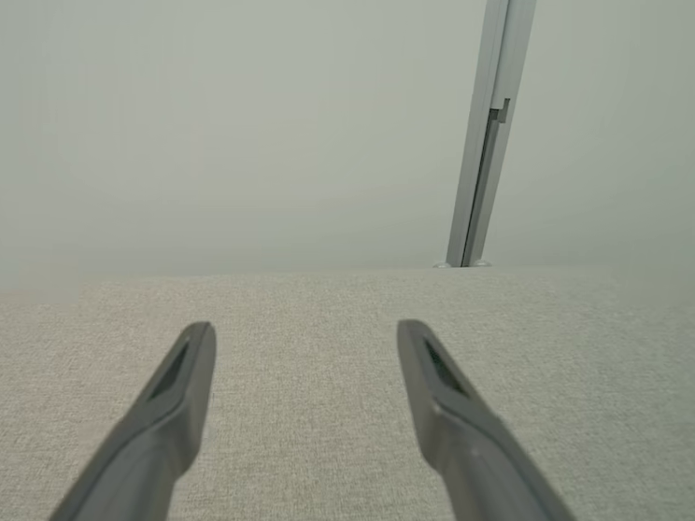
**Estimate how far from the lens the point at [106, 249] is.**
The camera sees the point at [106, 249] at a depth of 0.680 meters.

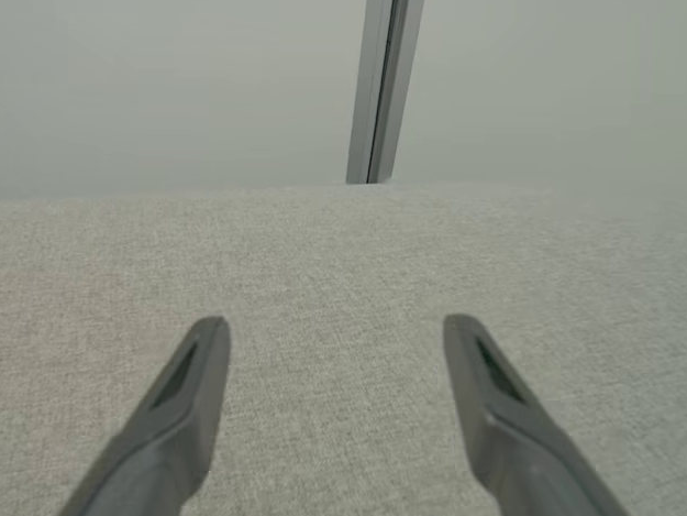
**Estimate how far from the lens the vertical metal post near [392, 26] is.**
The camera sees the vertical metal post near [392, 26] at a depth of 0.573 meters.

